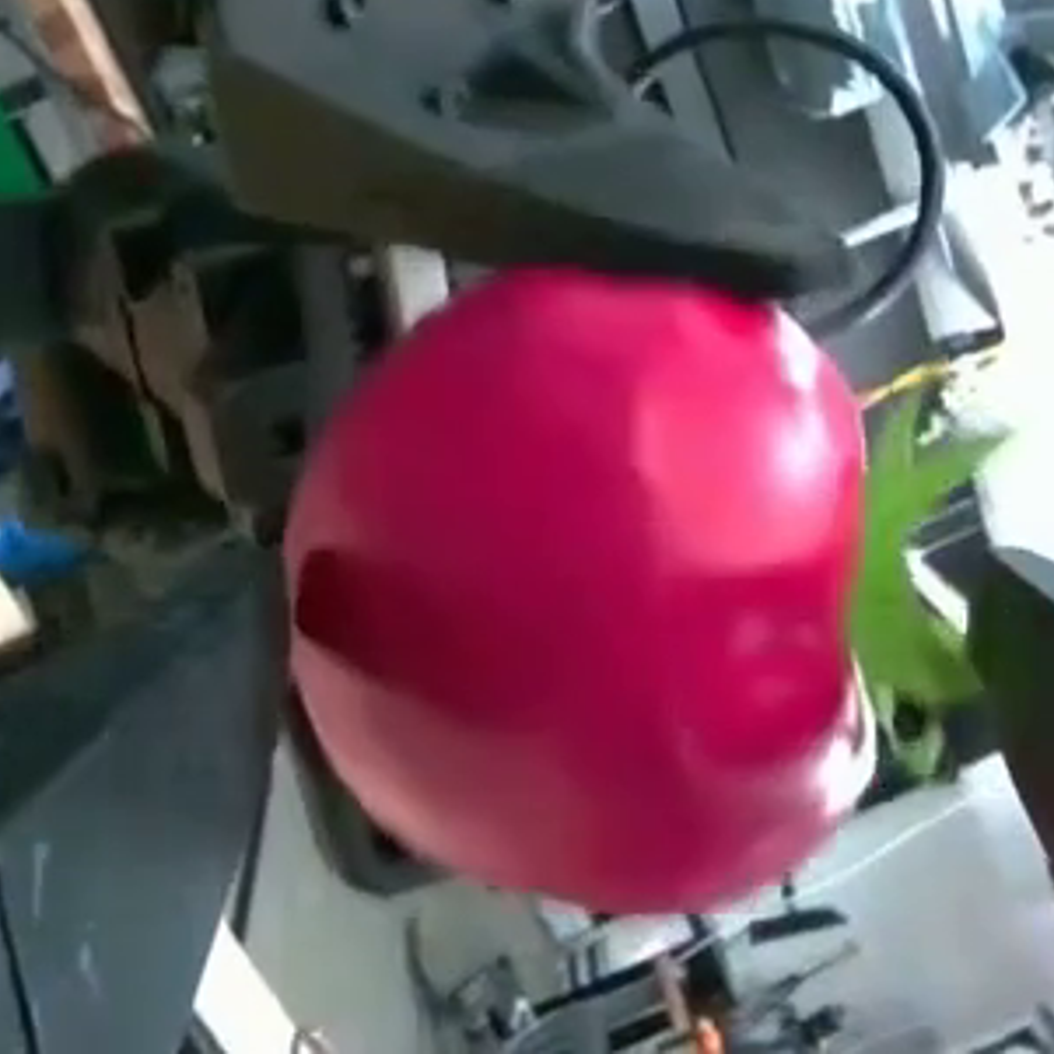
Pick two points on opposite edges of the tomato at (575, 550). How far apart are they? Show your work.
Real span ≈ 5.9 cm
Opposite edges: (568, 269), (584, 903)
Span in the image = √((584 − 568)² + (903 − 269)²) = 634 px
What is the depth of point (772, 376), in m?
0.104
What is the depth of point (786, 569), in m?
0.098
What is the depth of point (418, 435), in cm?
10.3
